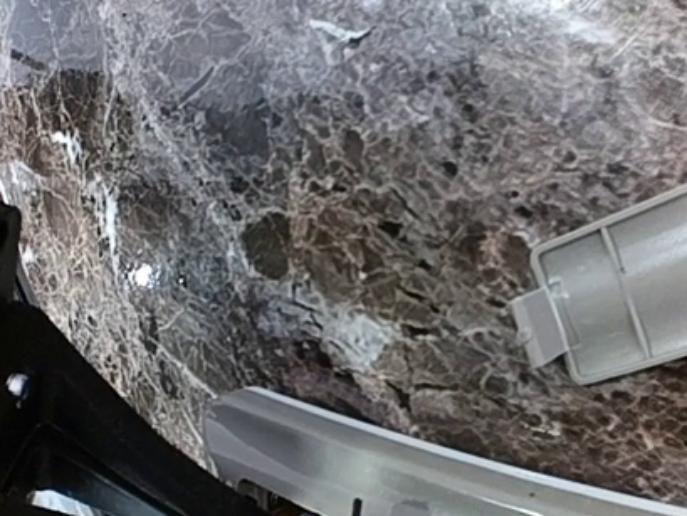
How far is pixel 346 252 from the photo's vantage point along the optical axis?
0.388 ft

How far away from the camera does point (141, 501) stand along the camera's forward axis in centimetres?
10.9

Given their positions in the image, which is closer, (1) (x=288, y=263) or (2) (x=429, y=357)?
(2) (x=429, y=357)

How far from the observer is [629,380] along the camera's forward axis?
83mm

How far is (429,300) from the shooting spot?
10.7 centimetres

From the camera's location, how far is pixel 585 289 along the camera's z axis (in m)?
0.085

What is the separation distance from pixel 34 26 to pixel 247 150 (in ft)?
0.545

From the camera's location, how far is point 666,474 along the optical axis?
0.080 meters

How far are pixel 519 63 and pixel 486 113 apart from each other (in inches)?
0.42

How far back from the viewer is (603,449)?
3.43 inches

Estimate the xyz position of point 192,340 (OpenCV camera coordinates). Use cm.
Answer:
(-4.3, 2.3, 15.9)

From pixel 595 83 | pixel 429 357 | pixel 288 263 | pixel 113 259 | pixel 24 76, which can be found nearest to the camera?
pixel 595 83

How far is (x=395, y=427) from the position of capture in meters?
0.116

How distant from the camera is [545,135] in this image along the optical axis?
0.290 feet

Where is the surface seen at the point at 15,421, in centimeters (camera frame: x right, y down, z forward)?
(-6.1, 3.0, 9.3)

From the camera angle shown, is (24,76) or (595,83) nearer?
(595,83)

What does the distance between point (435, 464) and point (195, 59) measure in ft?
0.379

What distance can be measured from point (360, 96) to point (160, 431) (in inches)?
5.10

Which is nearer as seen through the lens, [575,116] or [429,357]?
[575,116]

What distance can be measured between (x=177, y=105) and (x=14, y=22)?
167mm

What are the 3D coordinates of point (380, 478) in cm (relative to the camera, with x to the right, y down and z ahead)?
(0.6, 3.9, 9.6)

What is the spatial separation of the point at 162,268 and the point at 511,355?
108 mm

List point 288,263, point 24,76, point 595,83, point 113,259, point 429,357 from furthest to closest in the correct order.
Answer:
point 24,76 → point 113,259 → point 288,263 → point 429,357 → point 595,83
